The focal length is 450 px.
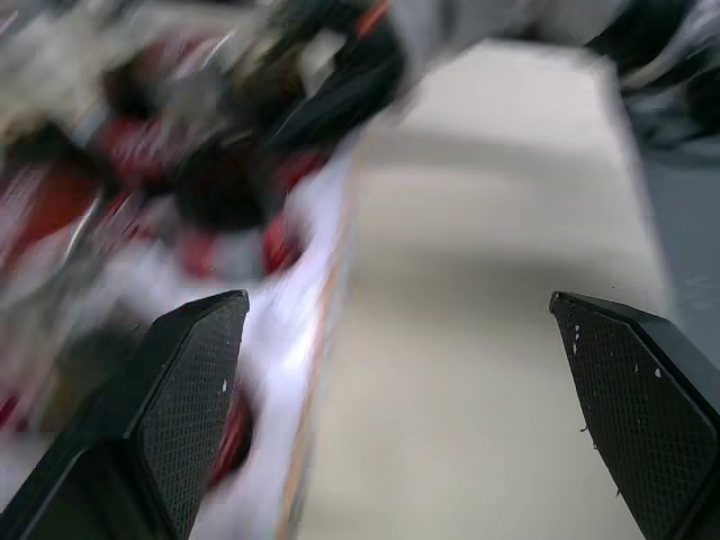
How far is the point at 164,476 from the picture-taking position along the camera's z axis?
62 millimetres

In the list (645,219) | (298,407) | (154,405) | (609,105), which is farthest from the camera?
(609,105)

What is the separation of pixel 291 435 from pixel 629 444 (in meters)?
0.10

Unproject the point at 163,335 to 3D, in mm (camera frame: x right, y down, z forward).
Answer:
(-32, 10, 71)

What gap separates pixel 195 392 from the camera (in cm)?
7.2

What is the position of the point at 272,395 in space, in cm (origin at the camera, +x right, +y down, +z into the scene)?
(-3.0, 4.3, 15.4)

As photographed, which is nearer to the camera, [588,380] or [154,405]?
[154,405]

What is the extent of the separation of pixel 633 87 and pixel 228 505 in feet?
1.03

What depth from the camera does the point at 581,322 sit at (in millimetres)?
91

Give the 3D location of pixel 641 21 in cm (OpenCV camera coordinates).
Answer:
(15.1, -13.4, 23.4)

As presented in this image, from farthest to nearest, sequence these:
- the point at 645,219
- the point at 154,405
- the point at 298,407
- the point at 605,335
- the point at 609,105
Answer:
the point at 609,105 → the point at 645,219 → the point at 298,407 → the point at 605,335 → the point at 154,405

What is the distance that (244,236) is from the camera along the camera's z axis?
18.5 centimetres

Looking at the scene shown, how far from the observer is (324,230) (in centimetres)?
20.4

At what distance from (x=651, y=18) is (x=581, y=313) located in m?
0.23

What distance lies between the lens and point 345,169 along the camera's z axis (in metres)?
0.22

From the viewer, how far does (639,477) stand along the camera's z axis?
7.1cm

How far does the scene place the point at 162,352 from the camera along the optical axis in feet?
0.22

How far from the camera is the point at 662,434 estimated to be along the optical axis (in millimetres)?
65

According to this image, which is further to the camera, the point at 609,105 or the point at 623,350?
the point at 609,105

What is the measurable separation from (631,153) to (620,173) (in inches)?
1.75

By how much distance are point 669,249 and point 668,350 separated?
0.34m

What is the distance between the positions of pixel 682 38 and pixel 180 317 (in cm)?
29.5
